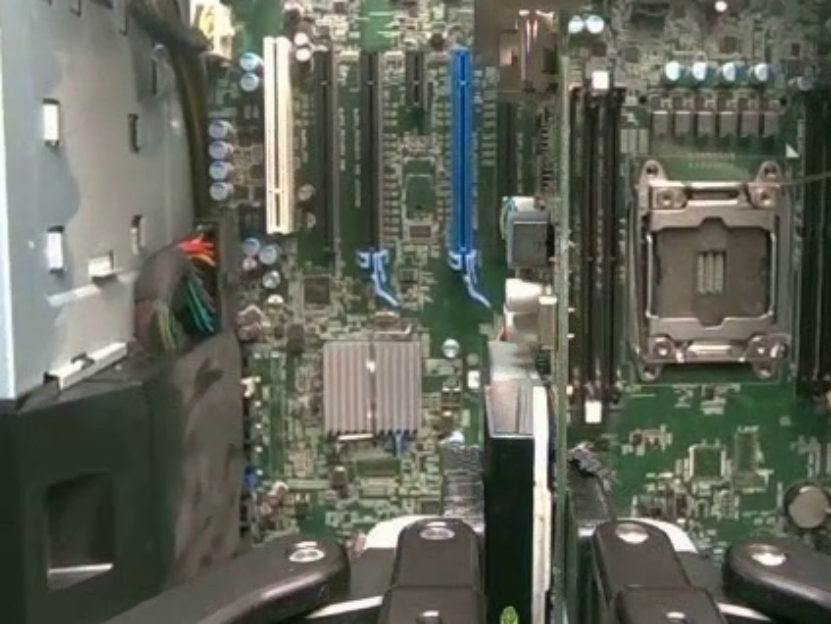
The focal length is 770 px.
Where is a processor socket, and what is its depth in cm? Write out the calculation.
Location: (710, 297)
Edge pixels: (710, 183), (710, 362)
Apparent span = 362 - 183 = 179 px
Physical span ≈ 8.3 cm
Distance = focal length * physical span / apparent span = 770 * 8.3 / 179 = 35.7 cm
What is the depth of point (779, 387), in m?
0.367
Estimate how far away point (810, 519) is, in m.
0.367
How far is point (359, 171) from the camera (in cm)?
35.2
